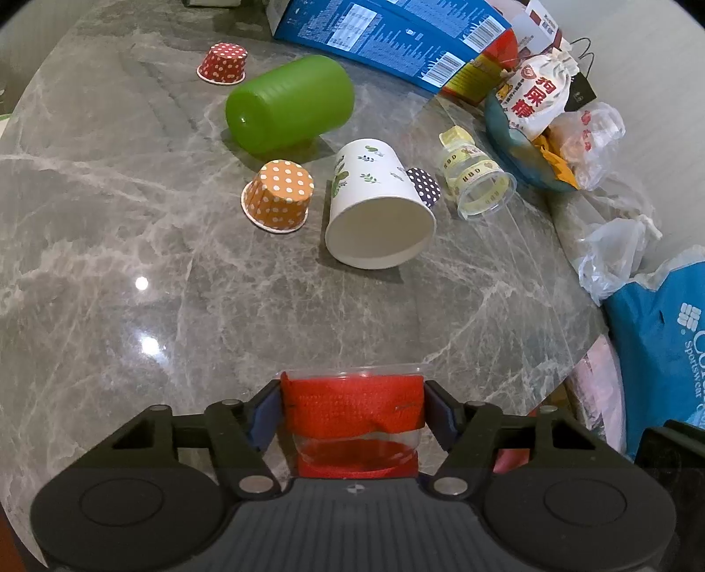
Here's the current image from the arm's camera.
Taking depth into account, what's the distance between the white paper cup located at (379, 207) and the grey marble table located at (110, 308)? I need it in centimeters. approx. 16.3 centimeters
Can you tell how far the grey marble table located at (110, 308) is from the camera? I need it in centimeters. approx. 14.2 centimeters
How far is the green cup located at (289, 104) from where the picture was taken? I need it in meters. approx. 0.192 meters
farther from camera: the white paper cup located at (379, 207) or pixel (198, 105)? pixel (198, 105)
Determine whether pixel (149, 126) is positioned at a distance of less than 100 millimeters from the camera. no
